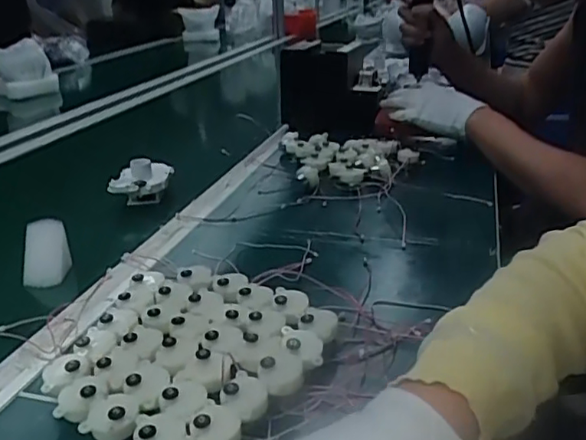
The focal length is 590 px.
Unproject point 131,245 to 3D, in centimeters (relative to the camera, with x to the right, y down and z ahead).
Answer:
(-22.7, 3.6, 82.6)

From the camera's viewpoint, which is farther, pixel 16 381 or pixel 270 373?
pixel 16 381

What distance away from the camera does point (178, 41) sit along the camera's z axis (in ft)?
6.141

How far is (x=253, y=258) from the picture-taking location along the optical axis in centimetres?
64.2

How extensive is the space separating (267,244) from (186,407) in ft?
0.894

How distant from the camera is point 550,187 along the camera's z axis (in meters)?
0.742

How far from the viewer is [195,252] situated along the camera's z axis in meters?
0.607

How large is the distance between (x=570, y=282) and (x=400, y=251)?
27.3cm

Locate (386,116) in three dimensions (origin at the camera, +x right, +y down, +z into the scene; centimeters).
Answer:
(14.3, -15.8, 90.3)

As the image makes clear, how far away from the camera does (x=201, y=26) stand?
1.821 meters

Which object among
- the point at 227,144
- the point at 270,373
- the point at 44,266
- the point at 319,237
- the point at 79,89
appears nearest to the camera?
the point at 270,373

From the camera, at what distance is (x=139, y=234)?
0.830 metres

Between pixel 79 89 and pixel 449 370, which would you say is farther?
pixel 79 89

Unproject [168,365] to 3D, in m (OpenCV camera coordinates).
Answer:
(-0.090, 0.105, 0.427)

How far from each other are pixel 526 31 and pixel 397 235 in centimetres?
171.6

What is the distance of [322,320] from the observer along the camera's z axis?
18.34 inches

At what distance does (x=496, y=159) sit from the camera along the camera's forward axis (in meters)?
0.808

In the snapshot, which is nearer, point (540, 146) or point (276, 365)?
point (276, 365)

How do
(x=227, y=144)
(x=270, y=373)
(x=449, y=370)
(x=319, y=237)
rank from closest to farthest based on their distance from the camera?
(x=449, y=370)
(x=270, y=373)
(x=319, y=237)
(x=227, y=144)

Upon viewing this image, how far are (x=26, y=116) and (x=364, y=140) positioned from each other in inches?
34.91

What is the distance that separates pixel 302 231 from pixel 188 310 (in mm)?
209

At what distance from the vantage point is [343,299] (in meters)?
0.516

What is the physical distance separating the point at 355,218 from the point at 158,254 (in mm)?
233
